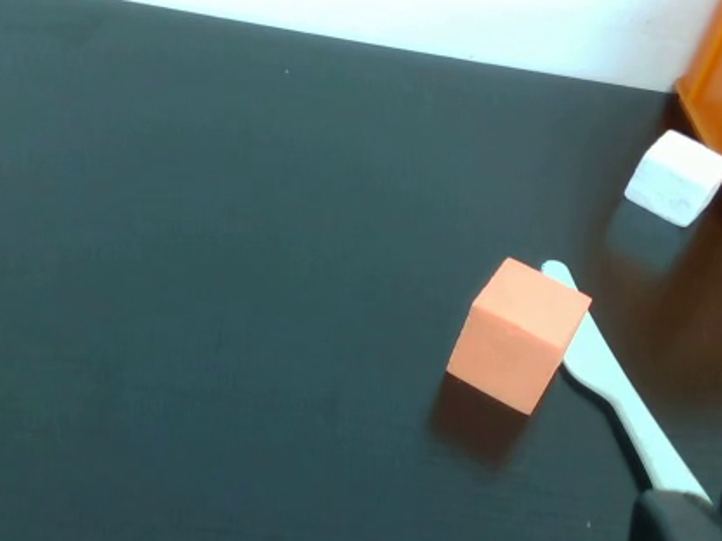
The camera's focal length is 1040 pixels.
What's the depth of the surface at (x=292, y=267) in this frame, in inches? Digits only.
17.9
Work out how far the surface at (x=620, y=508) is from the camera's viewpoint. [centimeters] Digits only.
38.7
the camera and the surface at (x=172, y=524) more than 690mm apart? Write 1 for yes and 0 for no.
0
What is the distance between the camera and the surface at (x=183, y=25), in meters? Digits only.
0.608
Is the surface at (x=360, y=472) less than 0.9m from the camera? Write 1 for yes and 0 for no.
1
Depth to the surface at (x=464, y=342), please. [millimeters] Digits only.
409
